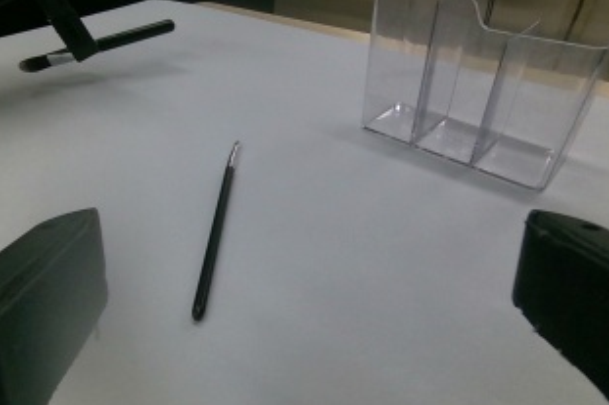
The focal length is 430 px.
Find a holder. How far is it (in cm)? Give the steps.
Pixel: (494, 45)
Edge pixels: (369, 66), (589, 90)
Apparent size = sqrt((589 - 369)^2 + (90 - 66)^2) = 221 px
Real size ≈ 12.3 cm
Depth = focal length * real size / apparent size = 430 * 12.3 / 221 = 23.9 cm
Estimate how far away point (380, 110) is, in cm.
29.7
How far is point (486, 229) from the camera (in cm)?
22.6
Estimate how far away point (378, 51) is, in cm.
27.7
